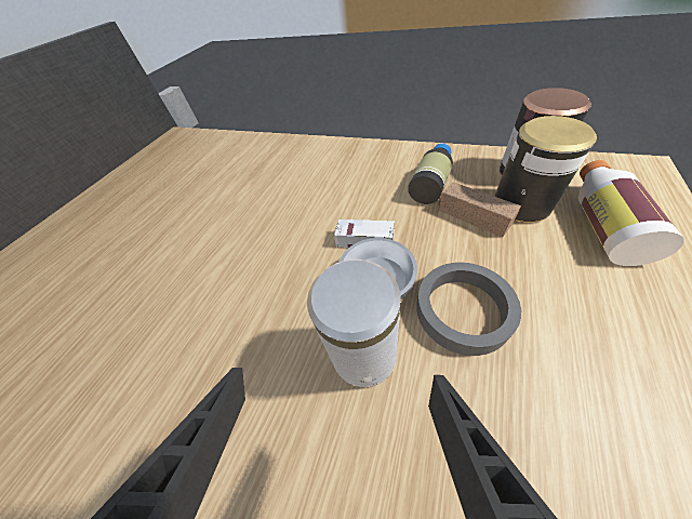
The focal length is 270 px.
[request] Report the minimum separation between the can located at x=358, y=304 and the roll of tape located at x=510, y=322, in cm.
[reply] around 3.6 centimeters
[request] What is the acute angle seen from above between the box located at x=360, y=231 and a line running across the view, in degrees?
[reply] around 10 deg
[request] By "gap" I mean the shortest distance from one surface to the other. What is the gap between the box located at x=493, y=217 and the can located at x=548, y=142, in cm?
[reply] around 0.6 centimeters
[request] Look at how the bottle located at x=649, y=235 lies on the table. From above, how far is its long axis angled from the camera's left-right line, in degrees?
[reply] around 80 deg
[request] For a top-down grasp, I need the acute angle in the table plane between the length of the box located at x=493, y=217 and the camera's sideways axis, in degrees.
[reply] around 42 deg
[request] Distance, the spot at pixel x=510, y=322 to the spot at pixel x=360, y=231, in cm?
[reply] around 19.6 centimeters
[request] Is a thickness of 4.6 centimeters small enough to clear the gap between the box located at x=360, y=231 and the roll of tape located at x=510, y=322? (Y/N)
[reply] Y
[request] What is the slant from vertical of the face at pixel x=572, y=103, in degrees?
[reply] around 90 deg
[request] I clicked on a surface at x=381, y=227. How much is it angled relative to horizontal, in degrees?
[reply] around 0 deg
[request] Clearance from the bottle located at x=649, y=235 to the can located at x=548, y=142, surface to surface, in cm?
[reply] around 2.4 centimeters
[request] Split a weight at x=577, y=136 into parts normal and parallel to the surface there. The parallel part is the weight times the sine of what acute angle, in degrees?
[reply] around 0 deg
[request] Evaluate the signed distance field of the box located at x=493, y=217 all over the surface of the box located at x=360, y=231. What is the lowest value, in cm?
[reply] around 7.9 centimeters
